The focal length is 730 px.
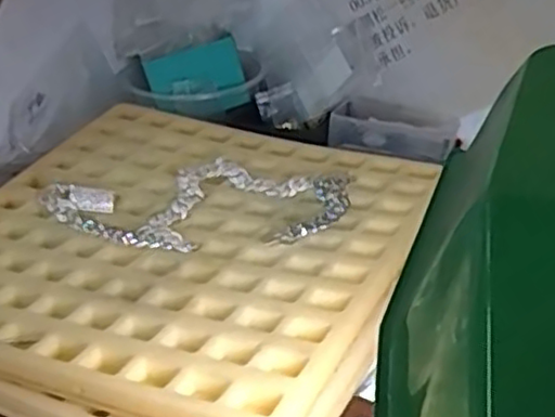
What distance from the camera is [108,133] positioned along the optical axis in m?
0.532

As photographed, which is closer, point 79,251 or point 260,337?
point 260,337

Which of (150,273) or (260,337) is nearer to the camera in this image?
(260,337)

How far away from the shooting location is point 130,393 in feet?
0.995

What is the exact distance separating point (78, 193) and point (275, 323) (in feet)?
0.574

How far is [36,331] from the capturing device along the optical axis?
34.7cm

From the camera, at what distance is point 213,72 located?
56.3cm

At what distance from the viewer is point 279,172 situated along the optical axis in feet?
1.623

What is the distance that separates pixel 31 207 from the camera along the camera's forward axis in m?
0.454

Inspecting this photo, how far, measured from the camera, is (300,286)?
1.194 ft

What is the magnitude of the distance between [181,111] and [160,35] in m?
0.060

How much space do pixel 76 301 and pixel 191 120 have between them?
20.8 cm

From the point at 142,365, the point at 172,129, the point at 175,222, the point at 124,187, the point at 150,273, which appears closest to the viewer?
the point at 142,365

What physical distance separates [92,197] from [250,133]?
0.131 metres

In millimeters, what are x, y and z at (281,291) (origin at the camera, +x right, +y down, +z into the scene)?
(2, 42, 362)

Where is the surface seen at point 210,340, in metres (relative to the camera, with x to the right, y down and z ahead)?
(-0.030, 0.060, 0.329)

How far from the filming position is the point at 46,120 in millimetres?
552

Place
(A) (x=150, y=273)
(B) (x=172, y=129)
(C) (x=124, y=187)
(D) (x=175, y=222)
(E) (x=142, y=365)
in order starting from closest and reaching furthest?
1. (E) (x=142, y=365)
2. (A) (x=150, y=273)
3. (D) (x=175, y=222)
4. (C) (x=124, y=187)
5. (B) (x=172, y=129)

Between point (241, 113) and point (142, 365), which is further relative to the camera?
point (241, 113)

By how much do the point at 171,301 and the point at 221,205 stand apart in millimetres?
101

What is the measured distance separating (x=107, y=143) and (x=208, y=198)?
0.107m

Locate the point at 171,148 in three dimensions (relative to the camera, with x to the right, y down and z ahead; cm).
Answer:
(-7.5, -4.2, 52.1)

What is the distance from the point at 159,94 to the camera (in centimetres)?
56.3
